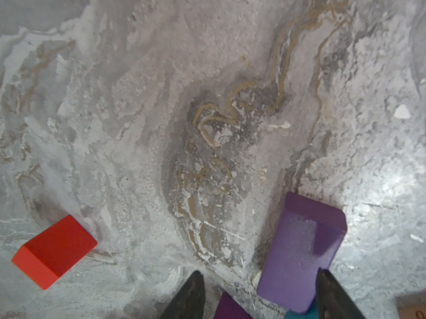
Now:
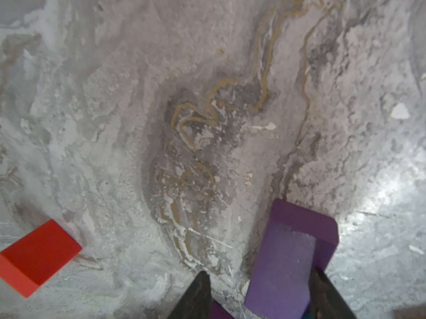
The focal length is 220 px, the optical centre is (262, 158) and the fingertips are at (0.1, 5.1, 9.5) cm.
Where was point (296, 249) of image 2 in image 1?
[308, 238]
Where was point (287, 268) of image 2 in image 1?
[299, 255]
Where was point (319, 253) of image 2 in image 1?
[327, 242]
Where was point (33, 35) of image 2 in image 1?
[68, 41]
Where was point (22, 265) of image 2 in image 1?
[44, 257]
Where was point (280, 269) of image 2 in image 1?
[292, 256]
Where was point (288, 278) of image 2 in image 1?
[299, 265]
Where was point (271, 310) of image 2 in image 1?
[283, 297]
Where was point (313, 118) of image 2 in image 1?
[324, 118]
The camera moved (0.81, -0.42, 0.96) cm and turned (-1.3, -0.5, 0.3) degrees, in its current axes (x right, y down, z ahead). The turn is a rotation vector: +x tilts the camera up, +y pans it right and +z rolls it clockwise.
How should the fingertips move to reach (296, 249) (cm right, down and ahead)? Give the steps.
Same point in image 1: (308, 238)
Lens distortion: small
Without the rotation = (308, 238) rotated by (1.3, 0.5, -0.3) degrees = (310, 232)
Disparity in y = 232 - 249 = -17 px
Pixels from centre = 232 - 158 = 74 px
Depth = (focal length · move down - pixels from centre · move ahead) / disparity = (220 · (-0.42) - 74 · 0.96) / (-17) = (-92.4 - 71.04) / (-17) = -163.44 / (-17) = 9.6 cm
Right of the camera ≈ 1.5 cm
Down from the camera ≈ 3.7 cm
Offset = (right, down, depth) - fingertips = (1.5, 3.7, 9.6) - (0.1, 5.1, 9.5) = (1.4, -1.4, 0.1) cm
Would closing now pinch that exact spot? maybe
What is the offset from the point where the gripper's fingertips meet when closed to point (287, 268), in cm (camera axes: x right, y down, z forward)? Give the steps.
Same point in image 1: (299, 255)
Lens distortion: small
Without the rotation = (299, 255) rotated by (1.3, 0.5, -0.3) degrees = (301, 249)
Disparity in y = 249 - 268 = -19 px
Pixels from centre = 249 - 158 = 91 px
Depth = (focal length · move down - pixels from centre · move ahead) / disparity = (220 · (-0.42) - 91 · 0.96) / (-19) = (-92.4 - 87.36) / (-19) = -179.76 / (-19) = 9.5 cm
Right of the camera ≈ 1.1 cm
Down from the camera ≈ 4.5 cm
Offset = (right, down, depth) - fingertips = (1.1, 4.5, 9.5) - (0.1, 5.1, 9.5) = (1.0, -0.6, 0.0) cm
Would closing now pinch that exact spot? yes
